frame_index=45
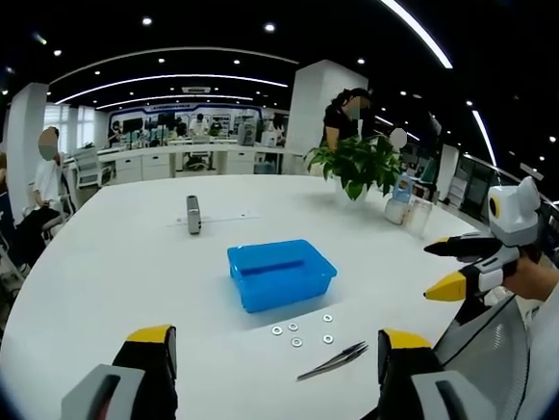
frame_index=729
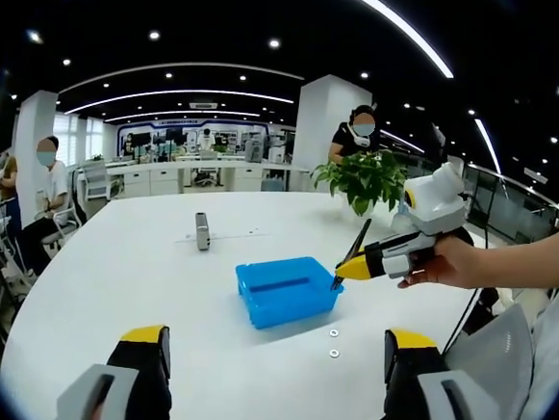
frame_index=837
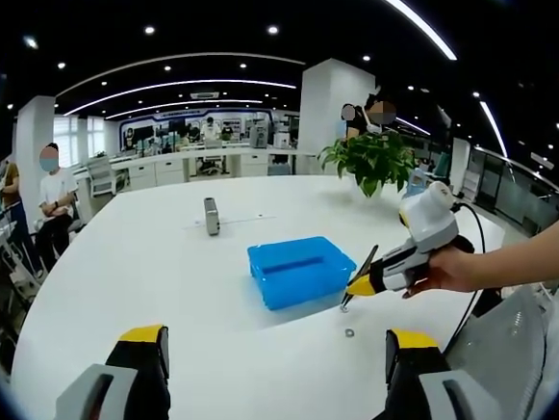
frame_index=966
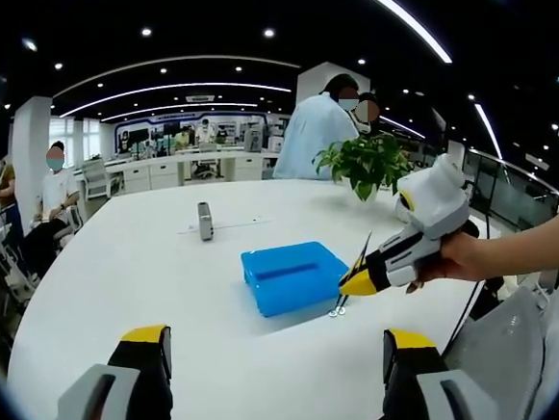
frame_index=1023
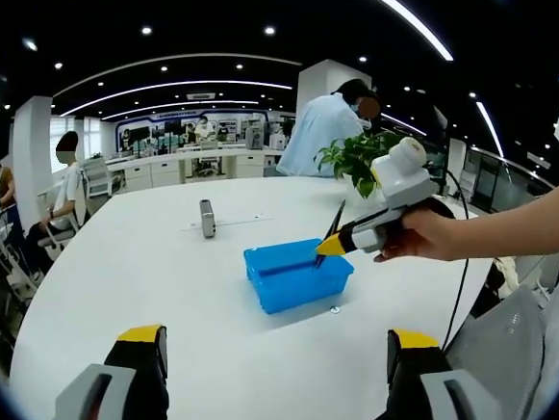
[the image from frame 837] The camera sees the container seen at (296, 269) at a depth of thirty-nine centimetres.
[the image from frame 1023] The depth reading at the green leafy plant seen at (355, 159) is seventy-three centimetres.
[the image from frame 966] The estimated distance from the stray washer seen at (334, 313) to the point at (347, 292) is ten centimetres.
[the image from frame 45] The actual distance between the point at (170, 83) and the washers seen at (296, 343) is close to five hundred eighty-three centimetres.
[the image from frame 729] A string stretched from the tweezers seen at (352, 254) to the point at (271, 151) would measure three hundred sixty centimetres.
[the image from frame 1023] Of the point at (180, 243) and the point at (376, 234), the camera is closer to the point at (376, 234).
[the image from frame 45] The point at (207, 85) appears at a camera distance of four hundred forty-three centimetres.
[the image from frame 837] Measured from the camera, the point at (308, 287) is thirty centimetres away.
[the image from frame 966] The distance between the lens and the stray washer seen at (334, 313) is twenty-nine centimetres.
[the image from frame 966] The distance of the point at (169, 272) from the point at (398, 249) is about forty-one centimetres.
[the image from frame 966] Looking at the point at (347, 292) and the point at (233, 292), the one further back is the point at (233, 292).
